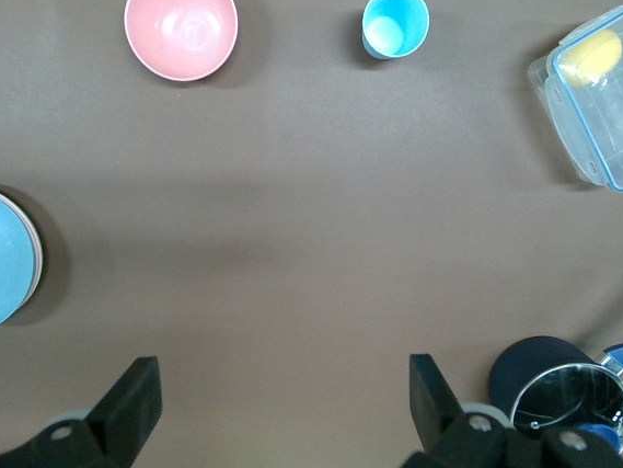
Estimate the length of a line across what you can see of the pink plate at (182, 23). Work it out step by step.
Physical span ≈ 13.6 cm
Opposite edges: (125, 21), (237, 21)
Apparent span = 237 - 125 = 112 px
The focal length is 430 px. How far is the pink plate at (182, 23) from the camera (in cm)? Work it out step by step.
Depth = focal length · physical span / apparent span = 430 · 13.6 / 112 = 52.2 cm
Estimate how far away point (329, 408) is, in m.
0.648
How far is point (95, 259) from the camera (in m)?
0.606
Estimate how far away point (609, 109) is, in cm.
52.9
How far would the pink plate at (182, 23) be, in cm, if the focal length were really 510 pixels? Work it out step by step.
Depth = focal length · physical span / apparent span = 510 · 13.6 / 112 = 61.9 cm
